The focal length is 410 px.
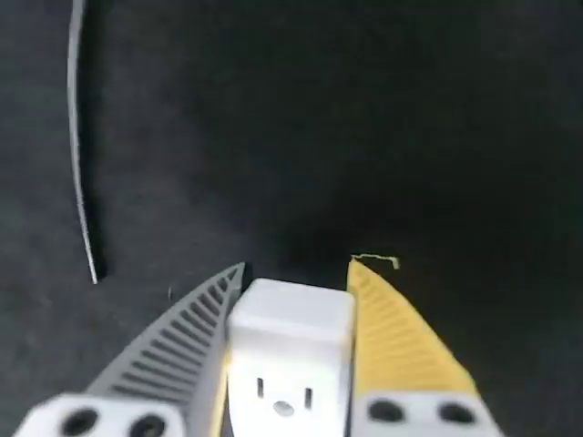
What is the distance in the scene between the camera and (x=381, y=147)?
12.5 cm

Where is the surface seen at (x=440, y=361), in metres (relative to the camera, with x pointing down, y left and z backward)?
(0.031, -0.033, -0.086)

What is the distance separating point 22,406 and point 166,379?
124 mm

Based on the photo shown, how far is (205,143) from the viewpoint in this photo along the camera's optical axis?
128 mm

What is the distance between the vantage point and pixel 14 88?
0.125m

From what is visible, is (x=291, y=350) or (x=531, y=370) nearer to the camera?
(x=291, y=350)

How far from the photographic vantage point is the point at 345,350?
3.63 inches

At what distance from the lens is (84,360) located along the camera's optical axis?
15.7cm

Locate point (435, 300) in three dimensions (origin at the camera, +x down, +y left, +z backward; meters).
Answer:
(0.030, -0.053, -0.142)

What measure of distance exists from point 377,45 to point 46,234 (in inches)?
4.79

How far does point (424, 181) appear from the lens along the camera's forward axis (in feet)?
0.420

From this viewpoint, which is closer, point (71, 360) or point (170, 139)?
point (170, 139)

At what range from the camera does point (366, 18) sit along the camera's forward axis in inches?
4.47

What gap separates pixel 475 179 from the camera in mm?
127

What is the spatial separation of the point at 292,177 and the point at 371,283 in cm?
4.0

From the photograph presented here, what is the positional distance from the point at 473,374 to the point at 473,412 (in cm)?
8.9

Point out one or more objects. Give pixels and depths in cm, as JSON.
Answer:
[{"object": "white outlet socket", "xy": [290, 346], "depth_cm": 9.4}]
